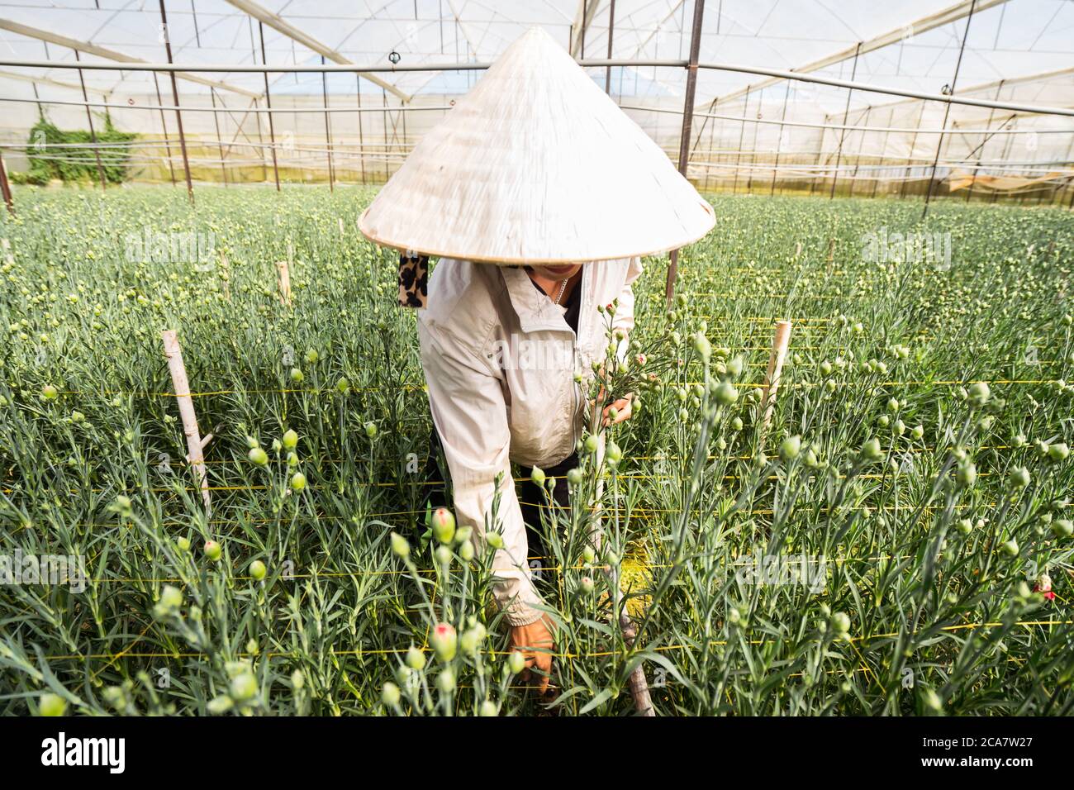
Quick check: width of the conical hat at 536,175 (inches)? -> 13.7 inches
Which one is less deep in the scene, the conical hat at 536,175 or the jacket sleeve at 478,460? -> the conical hat
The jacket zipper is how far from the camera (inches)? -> 41.8 inches
